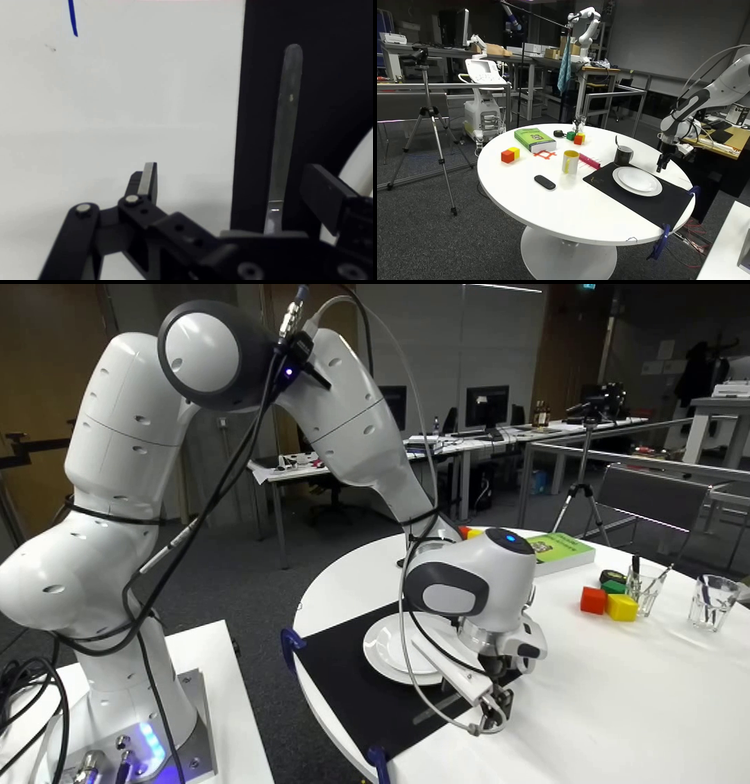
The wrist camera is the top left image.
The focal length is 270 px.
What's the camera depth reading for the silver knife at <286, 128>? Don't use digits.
Nineteen centimetres.
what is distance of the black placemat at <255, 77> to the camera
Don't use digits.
Eighteen centimetres.
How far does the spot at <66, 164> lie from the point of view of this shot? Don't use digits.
Eighteen centimetres.
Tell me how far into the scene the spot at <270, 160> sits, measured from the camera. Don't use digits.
Twenty centimetres.
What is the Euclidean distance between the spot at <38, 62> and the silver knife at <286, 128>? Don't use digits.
Seventeen centimetres.
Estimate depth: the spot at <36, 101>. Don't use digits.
Sixteen centimetres.
